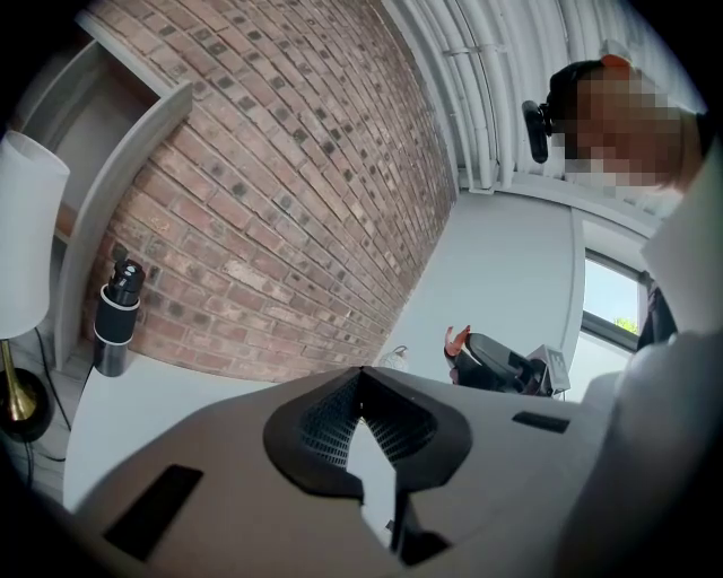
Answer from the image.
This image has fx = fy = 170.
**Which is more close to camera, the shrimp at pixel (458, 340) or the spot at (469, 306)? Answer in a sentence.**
In the depth comparison of the shrimp at pixel (458, 340) and the spot at (469, 306), the closer one is the shrimp at pixel (458, 340).

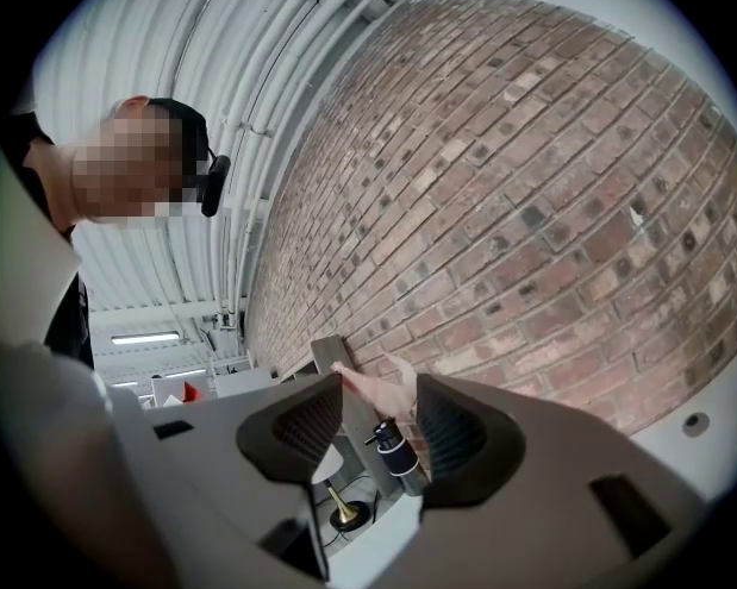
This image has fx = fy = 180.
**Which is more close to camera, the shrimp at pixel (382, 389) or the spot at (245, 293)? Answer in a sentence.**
In the depth comparison of the shrimp at pixel (382, 389) and the spot at (245, 293), the closer one is the shrimp at pixel (382, 389).

